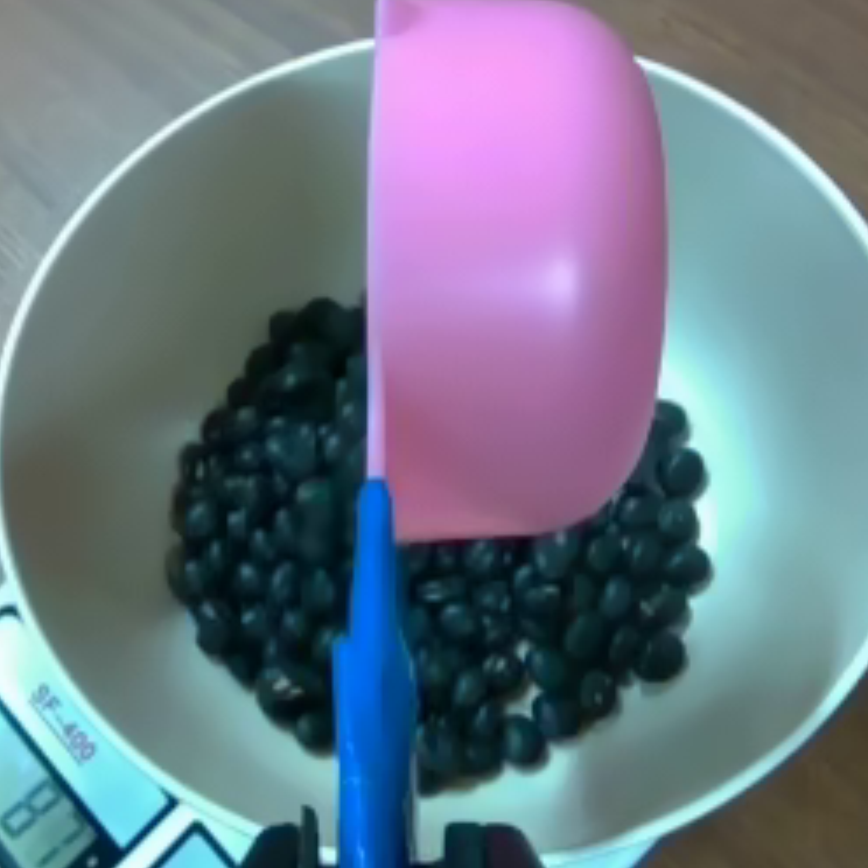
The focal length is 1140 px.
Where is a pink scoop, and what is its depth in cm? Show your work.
Pixel: (467, 166)
Endpoints: (369, 266), (663, 266)
Span in pixels = 663 - 369 = 294 px
True span ≈ 3.4 cm
Depth = focal length * true span / span in pixels = 1140 * 3.4 / 294 = 13.2 cm
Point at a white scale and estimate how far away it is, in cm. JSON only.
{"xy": [54, 866], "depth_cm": 25.6}
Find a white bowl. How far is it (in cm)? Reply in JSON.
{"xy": [211, 239], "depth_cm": 25.1}
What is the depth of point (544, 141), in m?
0.127
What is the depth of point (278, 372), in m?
0.260
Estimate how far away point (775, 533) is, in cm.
23.8
